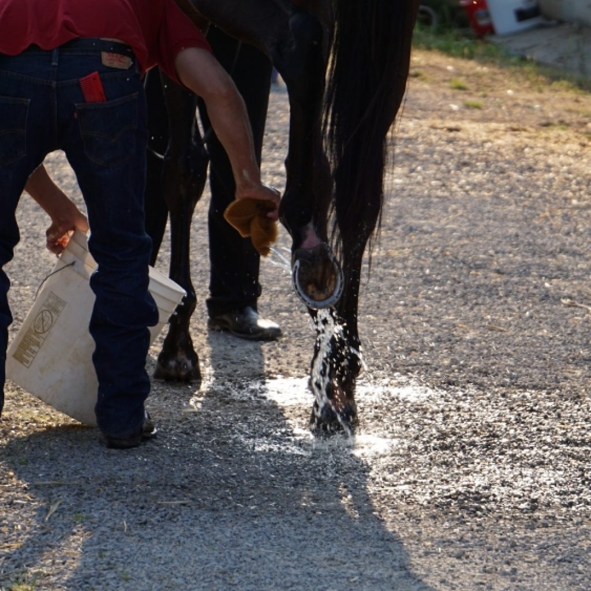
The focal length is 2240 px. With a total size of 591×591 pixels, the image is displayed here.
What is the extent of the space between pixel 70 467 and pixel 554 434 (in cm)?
152

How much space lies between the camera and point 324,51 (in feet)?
20.2

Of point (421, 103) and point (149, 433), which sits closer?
point (149, 433)

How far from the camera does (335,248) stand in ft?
21.0

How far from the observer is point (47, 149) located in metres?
5.62

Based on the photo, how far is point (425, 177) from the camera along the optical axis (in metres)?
12.7

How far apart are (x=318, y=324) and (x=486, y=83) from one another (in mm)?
11363

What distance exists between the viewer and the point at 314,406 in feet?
21.7

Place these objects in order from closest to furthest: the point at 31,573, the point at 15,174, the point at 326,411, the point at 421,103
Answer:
1. the point at 31,573
2. the point at 15,174
3. the point at 326,411
4. the point at 421,103

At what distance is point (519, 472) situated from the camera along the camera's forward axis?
596 centimetres

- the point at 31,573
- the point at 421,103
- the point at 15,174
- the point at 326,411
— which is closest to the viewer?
the point at 31,573

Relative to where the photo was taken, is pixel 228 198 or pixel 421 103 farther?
pixel 421 103

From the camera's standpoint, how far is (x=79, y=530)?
16.7ft

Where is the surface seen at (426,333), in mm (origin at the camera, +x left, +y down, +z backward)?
(-482, 141, -8227)

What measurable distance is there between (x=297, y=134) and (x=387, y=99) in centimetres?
27

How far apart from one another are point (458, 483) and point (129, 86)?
1.33 m

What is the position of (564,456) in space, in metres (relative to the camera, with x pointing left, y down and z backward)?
(-0.74, 0.44, -6.20)

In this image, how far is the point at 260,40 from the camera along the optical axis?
245 inches

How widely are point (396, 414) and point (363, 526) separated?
1.53 metres

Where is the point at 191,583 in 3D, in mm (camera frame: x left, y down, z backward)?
(216, 596, -4645)

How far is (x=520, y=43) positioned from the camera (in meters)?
21.0

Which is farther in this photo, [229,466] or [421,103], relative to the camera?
[421,103]

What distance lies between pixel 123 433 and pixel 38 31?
1.17 m
